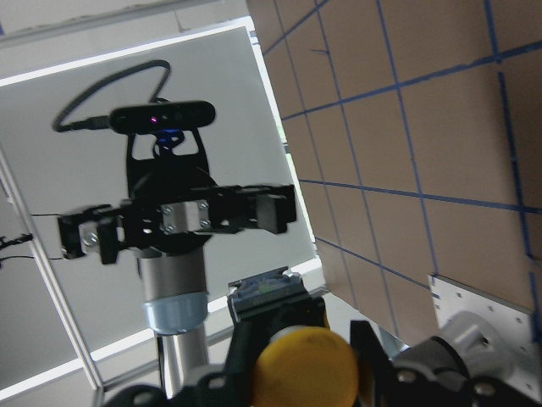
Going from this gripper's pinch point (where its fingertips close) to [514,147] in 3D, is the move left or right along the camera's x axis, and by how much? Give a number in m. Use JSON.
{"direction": "right", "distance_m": 0.358}

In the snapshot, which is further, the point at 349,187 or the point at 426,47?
the point at 349,187

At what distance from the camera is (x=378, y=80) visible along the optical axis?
85.1 cm

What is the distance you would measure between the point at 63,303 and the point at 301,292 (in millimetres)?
1425

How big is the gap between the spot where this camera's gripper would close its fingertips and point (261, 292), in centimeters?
3.4

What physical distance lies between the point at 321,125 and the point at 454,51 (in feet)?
1.838

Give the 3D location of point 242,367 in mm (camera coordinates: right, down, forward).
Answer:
(-9, 52, 124)

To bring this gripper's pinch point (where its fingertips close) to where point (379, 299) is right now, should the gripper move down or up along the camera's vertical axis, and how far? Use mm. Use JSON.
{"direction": "down", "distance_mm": 242}

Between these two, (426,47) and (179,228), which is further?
(426,47)

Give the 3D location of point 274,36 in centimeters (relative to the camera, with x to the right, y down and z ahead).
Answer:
(0.7, -53.7, 126.3)

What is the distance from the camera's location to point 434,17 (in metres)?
0.654

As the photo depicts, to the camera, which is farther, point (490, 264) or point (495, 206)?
point (490, 264)

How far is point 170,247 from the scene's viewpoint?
0.910 feet

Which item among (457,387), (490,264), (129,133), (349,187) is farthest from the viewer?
(349,187)

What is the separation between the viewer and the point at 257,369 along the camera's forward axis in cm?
13.6

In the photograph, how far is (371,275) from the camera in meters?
1.228

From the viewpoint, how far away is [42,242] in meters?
1.298

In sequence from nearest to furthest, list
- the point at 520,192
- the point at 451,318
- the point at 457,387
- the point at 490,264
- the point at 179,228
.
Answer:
the point at 457,387
the point at 179,228
the point at 520,192
the point at 490,264
the point at 451,318

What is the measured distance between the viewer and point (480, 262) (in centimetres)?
75.8

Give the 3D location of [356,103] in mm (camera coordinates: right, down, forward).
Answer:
(206, -243, 962)

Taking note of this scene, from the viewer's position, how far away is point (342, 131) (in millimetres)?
1073

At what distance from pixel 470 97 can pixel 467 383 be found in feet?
2.102

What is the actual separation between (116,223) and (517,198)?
2.035ft

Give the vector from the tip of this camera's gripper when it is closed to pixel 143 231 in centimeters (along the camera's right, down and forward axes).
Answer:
(-9.7, -3.9, 10.1)

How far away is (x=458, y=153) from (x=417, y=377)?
0.684 meters

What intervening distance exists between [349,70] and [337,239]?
24.23 inches

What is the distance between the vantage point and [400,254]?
3.347 feet
